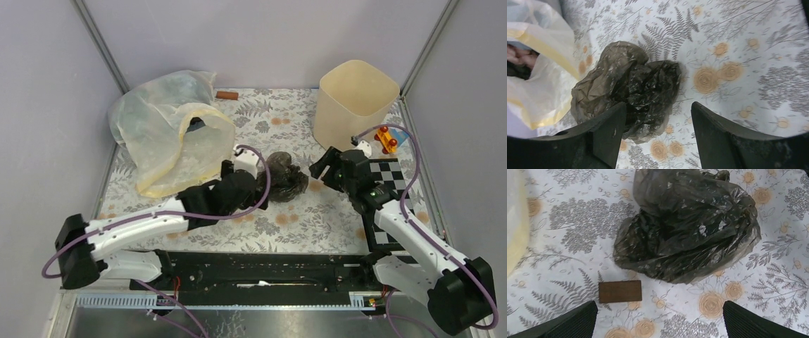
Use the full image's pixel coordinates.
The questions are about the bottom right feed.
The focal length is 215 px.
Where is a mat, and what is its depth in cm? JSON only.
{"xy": [660, 306], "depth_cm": 31.6}
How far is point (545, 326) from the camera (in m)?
0.098
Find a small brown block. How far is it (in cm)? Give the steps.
Pixel: (620, 291)
Opposite edges: (599, 293), (641, 290)
Span in the image = sqrt((641 - 599)**2 + (293 - 290)**2) = 42 px
Physical span ~ 5.9 cm
Depth = focal length * physical span / span in the image = 215 * 5.9 / 42 = 30.2 cm
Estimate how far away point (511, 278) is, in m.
0.301
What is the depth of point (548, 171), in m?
0.330
